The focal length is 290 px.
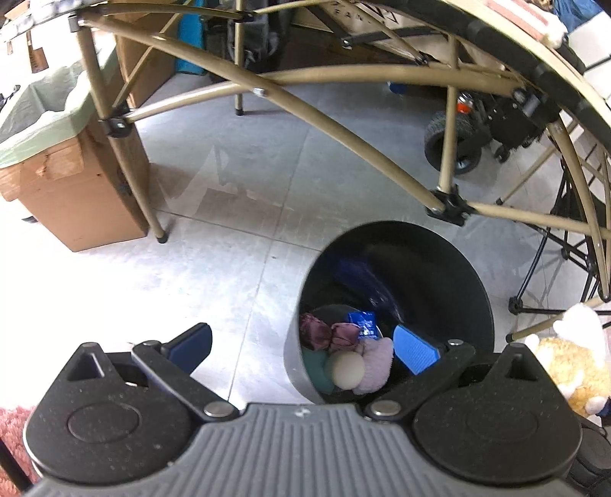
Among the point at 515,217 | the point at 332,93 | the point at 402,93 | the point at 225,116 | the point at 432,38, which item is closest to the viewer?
the point at 515,217

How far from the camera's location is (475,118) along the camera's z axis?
601mm

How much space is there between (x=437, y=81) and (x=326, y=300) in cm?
41.0

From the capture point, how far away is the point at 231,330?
487mm

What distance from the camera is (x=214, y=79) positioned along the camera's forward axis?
0.758 m

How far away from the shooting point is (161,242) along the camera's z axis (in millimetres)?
532

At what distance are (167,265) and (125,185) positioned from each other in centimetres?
17.9

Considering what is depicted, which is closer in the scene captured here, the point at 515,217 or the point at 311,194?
the point at 515,217

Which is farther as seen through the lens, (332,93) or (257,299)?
(332,93)

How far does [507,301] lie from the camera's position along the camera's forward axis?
23.44 inches

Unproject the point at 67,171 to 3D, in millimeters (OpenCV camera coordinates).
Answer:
(-334, -118, 284)

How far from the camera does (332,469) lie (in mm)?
42

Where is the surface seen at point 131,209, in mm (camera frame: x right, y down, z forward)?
(-319, -85, 453)

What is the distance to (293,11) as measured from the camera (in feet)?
1.550

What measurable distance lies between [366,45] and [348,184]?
1.178ft

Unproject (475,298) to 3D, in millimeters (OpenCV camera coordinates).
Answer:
(196, 49, 283)

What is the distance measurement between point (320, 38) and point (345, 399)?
4.169 feet

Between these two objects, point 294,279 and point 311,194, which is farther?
point 311,194

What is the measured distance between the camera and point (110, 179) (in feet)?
1.198

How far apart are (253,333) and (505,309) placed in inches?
23.87

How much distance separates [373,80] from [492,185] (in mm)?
824

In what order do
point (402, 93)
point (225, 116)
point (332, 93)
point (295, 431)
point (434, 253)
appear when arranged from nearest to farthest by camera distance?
point (295, 431) < point (434, 253) < point (225, 116) < point (332, 93) < point (402, 93)

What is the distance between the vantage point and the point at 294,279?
545 millimetres
